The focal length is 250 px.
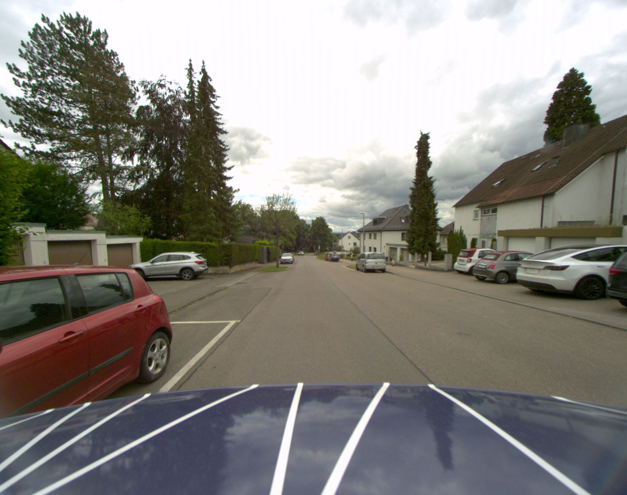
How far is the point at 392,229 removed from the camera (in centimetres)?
4639

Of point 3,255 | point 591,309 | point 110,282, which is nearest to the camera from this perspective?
point 110,282

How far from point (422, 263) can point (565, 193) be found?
1052 centimetres

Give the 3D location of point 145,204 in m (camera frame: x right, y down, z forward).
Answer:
(-16.19, -4.08, 23.73)

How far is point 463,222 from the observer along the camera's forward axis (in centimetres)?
2872

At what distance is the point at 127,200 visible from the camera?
896 inches

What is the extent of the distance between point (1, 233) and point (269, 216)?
1951 cm

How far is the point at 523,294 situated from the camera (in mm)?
9700

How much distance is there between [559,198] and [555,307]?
1297 cm

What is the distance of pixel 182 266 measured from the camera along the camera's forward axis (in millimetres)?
13915

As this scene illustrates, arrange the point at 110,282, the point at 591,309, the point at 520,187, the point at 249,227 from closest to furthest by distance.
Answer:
the point at 110,282 < the point at 591,309 < the point at 520,187 < the point at 249,227

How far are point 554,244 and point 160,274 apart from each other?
21.0 m

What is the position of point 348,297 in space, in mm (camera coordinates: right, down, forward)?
(1242, 1852, 9330)

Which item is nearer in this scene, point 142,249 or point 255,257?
point 142,249

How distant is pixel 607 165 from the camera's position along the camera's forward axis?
644 inches

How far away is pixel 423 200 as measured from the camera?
82.2 feet

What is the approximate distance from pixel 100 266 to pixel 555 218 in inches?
1048

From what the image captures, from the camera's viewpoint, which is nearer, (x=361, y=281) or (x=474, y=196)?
(x=361, y=281)

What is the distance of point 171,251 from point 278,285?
8.87 meters

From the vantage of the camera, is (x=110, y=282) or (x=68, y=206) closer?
(x=110, y=282)

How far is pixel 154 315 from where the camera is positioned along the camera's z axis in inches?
124

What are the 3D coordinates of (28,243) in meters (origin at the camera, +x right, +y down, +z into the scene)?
(-5.19, -0.07, 4.35)

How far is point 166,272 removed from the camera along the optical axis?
13800 mm
